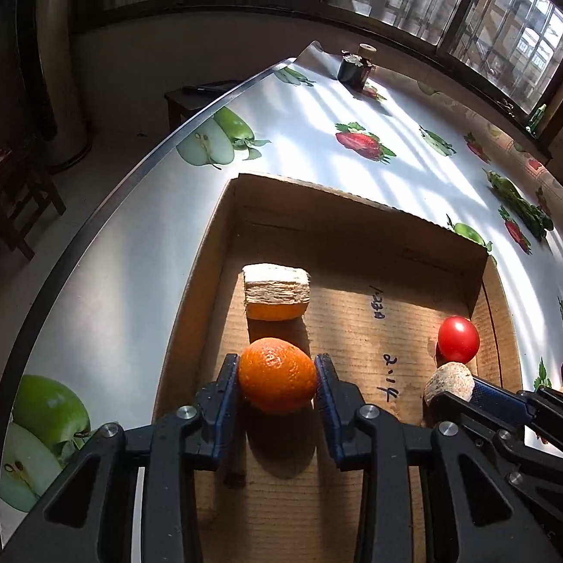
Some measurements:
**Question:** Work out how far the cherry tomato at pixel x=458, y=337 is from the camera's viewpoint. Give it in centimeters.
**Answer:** 13.3 centimetres

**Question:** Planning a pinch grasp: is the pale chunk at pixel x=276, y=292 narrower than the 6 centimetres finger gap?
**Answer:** Yes

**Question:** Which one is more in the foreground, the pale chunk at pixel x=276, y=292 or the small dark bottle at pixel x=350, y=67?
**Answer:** The pale chunk

